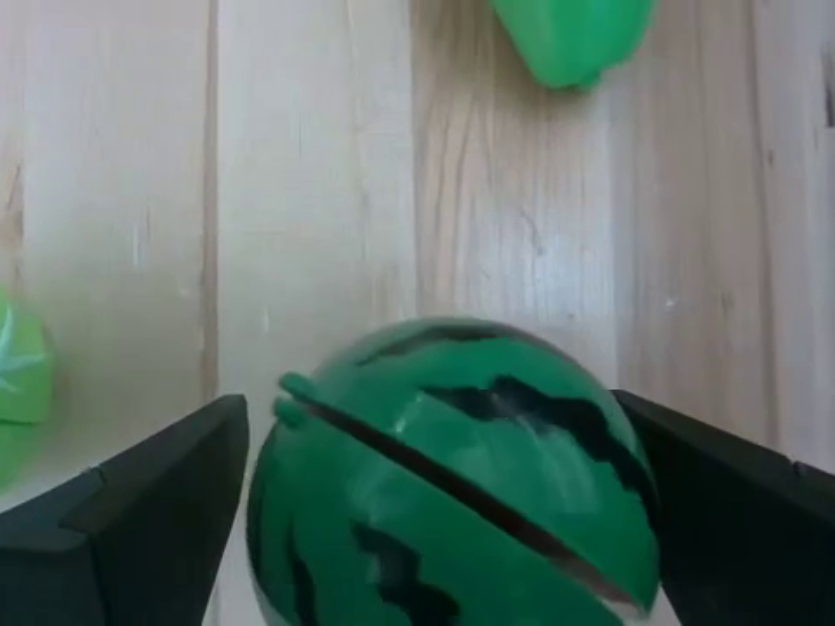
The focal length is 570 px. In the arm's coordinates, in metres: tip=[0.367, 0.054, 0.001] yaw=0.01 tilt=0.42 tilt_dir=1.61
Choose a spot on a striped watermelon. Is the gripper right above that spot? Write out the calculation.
Striped watermelon: pixel (447, 479)
Spot straight below the gripper: (425, 412)
Error right in the picture: about -0.001 m
Error up in the picture: about -0.003 m
Picture right, in the arm's axes = (cos(yaw), sin(yaw)) = (cos(0.01), sin(0.01)) = (1.000, 0.010)
Picture up, in the arm's axes = (-sin(yaw), cos(yaw)) = (-0.010, 1.000)
Move = error right * picture right + error up * picture up = -0.001 * (1.000, 0.010) + (-0.003) * (-0.010, 1.000) = (-0.001, -0.003) m
New position = tip + move = (0.367, 0.054) + (-0.001, -0.003) = (0.366, 0.051) m
Length of the move = sqrt((-0.001)^2 + (-0.003)^2) = 0.003 m
Lined up (within 0.02 m)? 0.003 < 0.02, so yes
